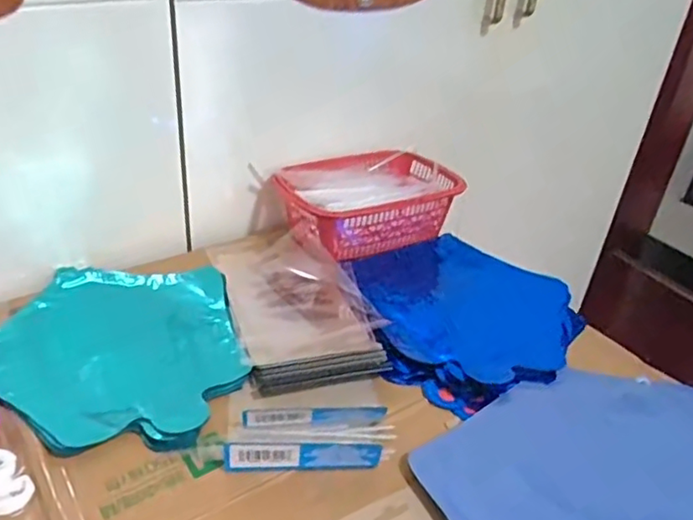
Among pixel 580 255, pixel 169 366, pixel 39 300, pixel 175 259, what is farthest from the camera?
pixel 580 255

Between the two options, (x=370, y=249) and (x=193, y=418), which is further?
(x=370, y=249)

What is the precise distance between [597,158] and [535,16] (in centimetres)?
22.9

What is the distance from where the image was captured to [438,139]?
124.0cm

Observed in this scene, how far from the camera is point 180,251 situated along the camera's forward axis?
72.6cm

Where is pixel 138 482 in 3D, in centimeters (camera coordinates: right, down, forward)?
(-15.0, 16.1, 43.7)

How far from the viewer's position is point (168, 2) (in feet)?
1.932

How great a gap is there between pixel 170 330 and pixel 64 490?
175mm

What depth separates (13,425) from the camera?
18.36 inches

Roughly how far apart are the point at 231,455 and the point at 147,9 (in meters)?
0.425

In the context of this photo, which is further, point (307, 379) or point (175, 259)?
point (175, 259)

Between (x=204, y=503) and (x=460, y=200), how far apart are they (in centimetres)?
91.6

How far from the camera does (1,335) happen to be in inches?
21.53

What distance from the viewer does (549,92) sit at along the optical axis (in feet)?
3.222

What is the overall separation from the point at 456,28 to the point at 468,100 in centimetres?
12.6

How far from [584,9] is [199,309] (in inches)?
25.16

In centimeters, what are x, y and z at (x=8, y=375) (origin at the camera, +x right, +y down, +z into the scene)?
(-28.4, 9.7, 50.6)

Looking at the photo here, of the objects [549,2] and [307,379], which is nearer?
[307,379]

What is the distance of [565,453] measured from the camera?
1.585 ft

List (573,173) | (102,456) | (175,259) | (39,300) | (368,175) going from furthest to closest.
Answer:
(573,173), (368,175), (175,259), (39,300), (102,456)

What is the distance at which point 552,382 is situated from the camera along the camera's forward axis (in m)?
0.561

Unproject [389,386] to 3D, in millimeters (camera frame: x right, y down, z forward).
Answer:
(38, 112, 541)

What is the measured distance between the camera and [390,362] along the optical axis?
53.5 cm
